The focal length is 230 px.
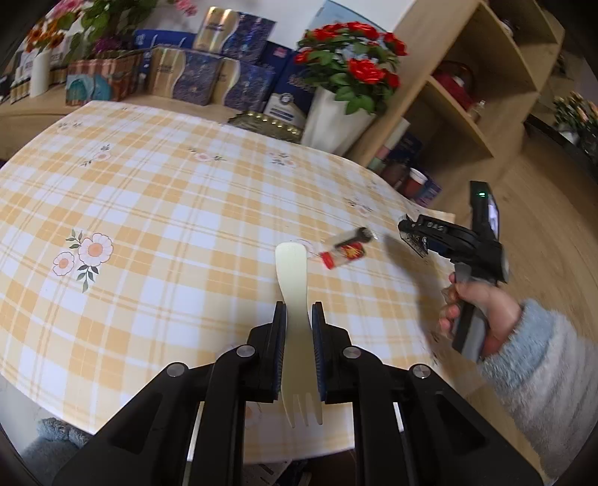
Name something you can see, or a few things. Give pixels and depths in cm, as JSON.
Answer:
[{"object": "red snack wrapper", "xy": [344, 253], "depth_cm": 30.3}, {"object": "checked tablecloth", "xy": [149, 224], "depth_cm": 20.5}, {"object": "cream plastic fork", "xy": [290, 261], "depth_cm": 15.4}]

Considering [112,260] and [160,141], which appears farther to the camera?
[160,141]

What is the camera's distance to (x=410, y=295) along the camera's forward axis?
331mm

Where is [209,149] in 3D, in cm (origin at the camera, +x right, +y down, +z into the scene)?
(-15.0, -16.9, 34.9)

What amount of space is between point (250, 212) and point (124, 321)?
20.0cm

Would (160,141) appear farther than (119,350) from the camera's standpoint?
Yes

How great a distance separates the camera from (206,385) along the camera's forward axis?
62 millimetres

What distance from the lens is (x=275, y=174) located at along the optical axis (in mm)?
386

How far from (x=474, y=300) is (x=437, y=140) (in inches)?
35.69

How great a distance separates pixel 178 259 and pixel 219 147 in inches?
10.12

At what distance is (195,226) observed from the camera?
0.234 meters

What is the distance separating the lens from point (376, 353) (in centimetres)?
22.9

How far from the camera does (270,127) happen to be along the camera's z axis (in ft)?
2.067

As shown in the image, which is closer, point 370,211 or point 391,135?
point 370,211

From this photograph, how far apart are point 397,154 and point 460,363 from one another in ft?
2.703

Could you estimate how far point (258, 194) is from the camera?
0.322 m

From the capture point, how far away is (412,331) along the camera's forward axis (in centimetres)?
28.0

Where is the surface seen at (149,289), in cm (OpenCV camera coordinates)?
(-12.6, 3.5, 16.5)
